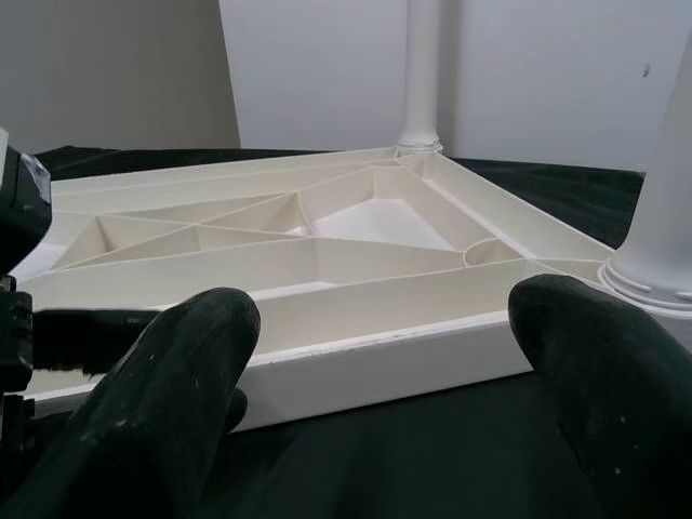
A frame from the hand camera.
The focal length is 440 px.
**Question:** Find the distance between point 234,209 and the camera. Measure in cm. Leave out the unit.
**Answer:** 36.9

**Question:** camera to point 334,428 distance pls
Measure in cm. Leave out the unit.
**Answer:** 19.3

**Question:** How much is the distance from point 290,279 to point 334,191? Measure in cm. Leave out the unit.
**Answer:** 15.9

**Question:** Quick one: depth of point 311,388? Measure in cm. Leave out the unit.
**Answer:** 18.9

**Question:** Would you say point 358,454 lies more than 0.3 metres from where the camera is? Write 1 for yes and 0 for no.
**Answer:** 0

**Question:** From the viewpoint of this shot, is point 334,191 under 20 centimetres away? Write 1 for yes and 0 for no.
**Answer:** 0

